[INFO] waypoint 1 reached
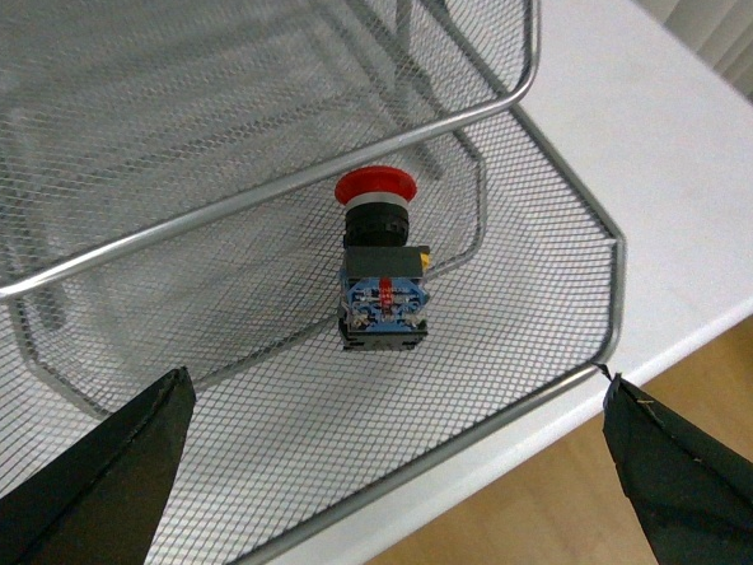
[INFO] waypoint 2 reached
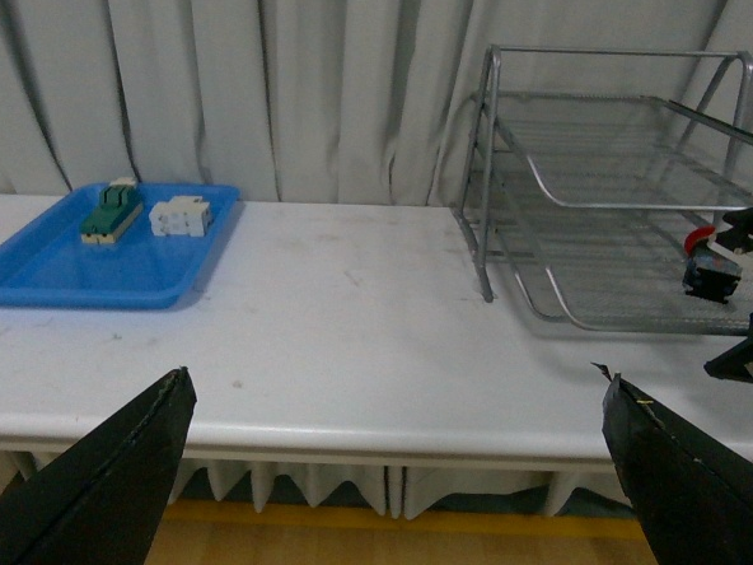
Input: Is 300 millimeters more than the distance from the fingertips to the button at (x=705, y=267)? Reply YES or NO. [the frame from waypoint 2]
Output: NO
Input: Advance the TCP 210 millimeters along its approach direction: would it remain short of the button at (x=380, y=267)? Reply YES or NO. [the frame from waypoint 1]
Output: NO
